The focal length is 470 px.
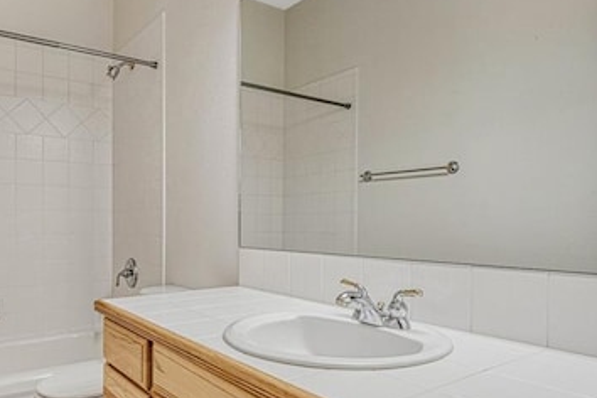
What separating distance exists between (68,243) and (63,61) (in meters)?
1.09

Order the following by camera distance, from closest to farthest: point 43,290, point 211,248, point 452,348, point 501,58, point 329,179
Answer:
point 452,348 → point 501,58 → point 329,179 → point 211,248 → point 43,290

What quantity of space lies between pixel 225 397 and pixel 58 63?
103 inches

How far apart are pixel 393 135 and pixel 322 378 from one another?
795mm

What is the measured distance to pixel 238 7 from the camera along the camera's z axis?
186 centimetres

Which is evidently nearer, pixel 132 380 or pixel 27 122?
pixel 132 380

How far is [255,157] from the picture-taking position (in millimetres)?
1778

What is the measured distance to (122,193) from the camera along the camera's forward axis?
9.04ft

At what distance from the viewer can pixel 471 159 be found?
1.17 meters

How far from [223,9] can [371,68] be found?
0.82 m

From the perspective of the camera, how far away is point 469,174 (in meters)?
1.17

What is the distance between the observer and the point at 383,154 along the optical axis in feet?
4.50

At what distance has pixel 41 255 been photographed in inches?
103

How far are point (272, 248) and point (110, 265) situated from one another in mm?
1654

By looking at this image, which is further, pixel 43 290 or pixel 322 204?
pixel 43 290

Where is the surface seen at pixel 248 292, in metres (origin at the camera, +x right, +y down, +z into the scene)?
(-0.18, 0.33, 1.62)

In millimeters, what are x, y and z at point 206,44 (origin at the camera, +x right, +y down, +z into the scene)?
(-398, -636, 2030)

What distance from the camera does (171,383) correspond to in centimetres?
100

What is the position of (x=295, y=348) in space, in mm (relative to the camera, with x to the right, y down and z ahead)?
(-10, 385, 1186)

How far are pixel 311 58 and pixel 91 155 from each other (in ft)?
5.96

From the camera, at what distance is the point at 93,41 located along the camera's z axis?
9.65 ft

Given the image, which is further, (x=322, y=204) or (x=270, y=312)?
(x=322, y=204)

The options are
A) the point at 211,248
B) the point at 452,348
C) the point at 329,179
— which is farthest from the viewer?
the point at 211,248
